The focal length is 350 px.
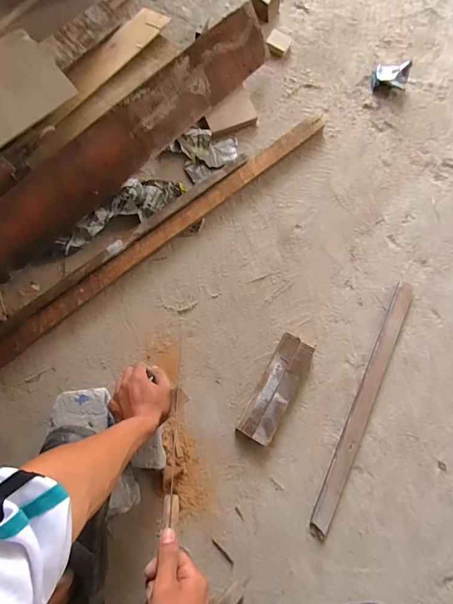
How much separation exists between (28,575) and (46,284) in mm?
575

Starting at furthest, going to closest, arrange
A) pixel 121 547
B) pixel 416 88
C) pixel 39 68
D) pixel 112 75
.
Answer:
pixel 416 88 → pixel 112 75 → pixel 39 68 → pixel 121 547

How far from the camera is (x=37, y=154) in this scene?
0.695 m

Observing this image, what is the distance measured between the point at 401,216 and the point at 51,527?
83.0 centimetres

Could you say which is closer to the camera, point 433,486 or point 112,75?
point 433,486

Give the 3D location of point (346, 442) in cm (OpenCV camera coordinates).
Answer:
(21.4, 25.7, 67.3)

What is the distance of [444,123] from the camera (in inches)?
34.65

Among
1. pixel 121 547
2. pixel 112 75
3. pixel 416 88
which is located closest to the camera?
pixel 121 547

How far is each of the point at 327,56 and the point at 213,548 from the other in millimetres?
1091

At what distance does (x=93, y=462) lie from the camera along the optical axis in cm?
35.6

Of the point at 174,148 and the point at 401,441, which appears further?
the point at 174,148

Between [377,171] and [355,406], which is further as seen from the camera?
[377,171]

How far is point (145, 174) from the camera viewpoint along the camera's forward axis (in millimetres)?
764

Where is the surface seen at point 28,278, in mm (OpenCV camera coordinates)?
(-404, -46, 679)

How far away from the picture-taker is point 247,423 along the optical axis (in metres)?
0.652

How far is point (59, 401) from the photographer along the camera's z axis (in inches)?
22.54

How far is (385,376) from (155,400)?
448mm

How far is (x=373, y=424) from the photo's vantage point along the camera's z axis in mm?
696

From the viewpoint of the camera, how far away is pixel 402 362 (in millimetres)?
734

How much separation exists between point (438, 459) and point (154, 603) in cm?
57.8

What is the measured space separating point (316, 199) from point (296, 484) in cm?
57.5

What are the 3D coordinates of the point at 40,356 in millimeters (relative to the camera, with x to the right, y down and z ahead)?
(-360, 105, 641)

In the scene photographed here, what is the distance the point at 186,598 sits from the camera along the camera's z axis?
0.348 meters
